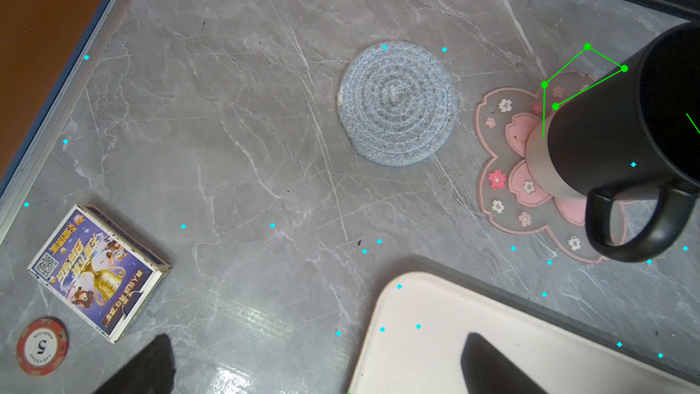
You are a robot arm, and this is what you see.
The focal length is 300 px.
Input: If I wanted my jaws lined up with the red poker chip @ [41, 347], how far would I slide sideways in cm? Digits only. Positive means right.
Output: -21.8
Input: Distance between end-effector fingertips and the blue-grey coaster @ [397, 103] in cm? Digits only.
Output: 21.5
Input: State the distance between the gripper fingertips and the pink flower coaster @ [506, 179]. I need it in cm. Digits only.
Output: 23.2
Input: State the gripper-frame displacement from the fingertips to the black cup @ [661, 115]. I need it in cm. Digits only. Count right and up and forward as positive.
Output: +24.2, +3.4, +14.0
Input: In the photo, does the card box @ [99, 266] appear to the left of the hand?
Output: yes
